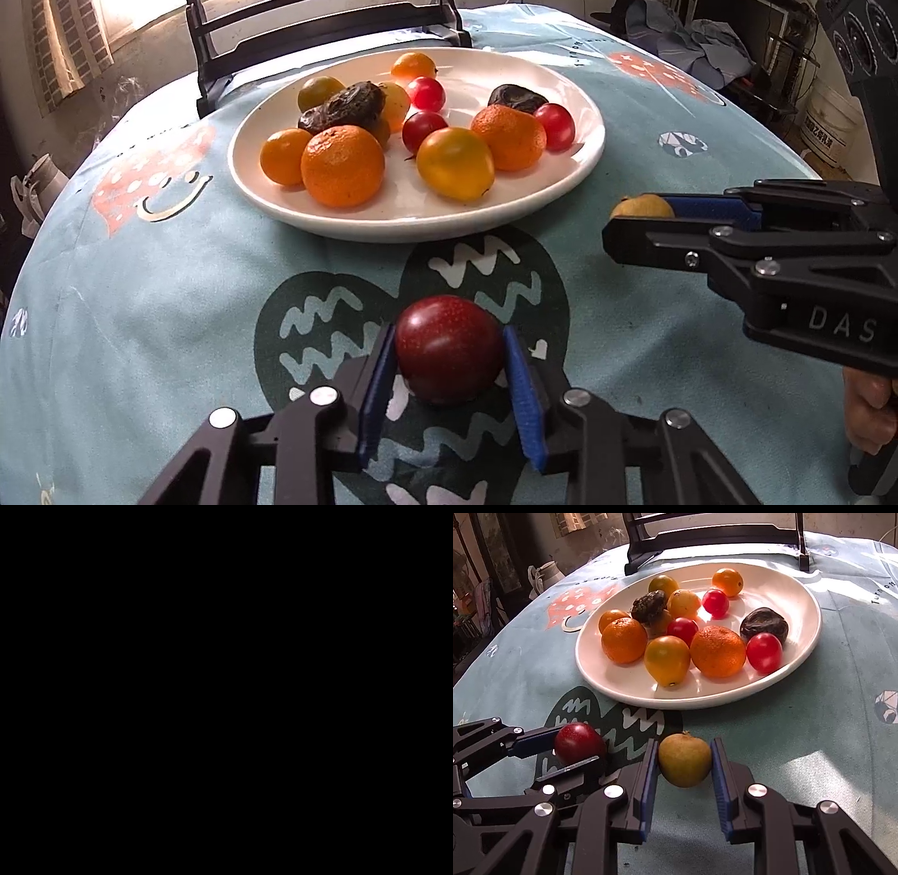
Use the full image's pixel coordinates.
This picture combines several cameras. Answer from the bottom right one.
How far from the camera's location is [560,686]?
0.25 meters

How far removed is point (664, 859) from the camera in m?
0.12

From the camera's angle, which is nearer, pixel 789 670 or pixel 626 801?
pixel 626 801

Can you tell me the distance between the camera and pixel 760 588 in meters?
0.27

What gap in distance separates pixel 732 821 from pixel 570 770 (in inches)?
4.12

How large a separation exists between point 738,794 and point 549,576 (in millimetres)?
1143

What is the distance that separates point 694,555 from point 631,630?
0.32 meters

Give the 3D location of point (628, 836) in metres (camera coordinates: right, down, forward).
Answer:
(-0.016, 0.046, 0.067)

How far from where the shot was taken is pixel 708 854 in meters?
0.11

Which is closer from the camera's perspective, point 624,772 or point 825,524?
point 624,772

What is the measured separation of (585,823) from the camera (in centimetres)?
6.3

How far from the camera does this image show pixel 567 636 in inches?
12.79

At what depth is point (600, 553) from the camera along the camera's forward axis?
1.01 metres

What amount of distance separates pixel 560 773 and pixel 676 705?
3.33 inches

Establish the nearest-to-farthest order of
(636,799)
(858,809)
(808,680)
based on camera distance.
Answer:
(636,799) → (858,809) → (808,680)

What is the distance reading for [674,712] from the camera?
18.6 centimetres

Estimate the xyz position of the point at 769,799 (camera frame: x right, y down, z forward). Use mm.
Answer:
(32, 37, 72)
